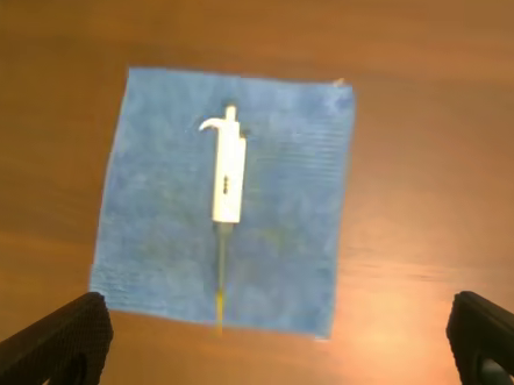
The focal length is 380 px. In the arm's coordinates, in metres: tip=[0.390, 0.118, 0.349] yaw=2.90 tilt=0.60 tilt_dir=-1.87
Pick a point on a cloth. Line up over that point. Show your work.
Cloth: at (155, 268)
Going straight down, the gripper lands at: (276, 247)
Error right in the image ≈ -0.144 m
Error up in the image ≈ -0.028 m
Image right, in the arm's axes = (cos(yaw), sin(yaw)) = (cos(2.90), sin(2.90)) = (-0.971, 0.239)
Image up, in the arm's axes = (-sin(yaw), cos(yaw)) = (-0.239, -0.971)
Move = error right × image right + error up × image up = -0.144 × (-0.971, 0.239) + (-0.028) × (-0.239, -0.971) = (0.147, -0.007) m
Goal = tip + move = (0.390, 0.118) + (0.147, -0.007) = (0.537, 0.111) m
Length of the move = √(0.147² + (-0.007)²) = 0.147 m
Lined up before the move (within 0.02 m)? 0.147 ≥ 0.02, so no
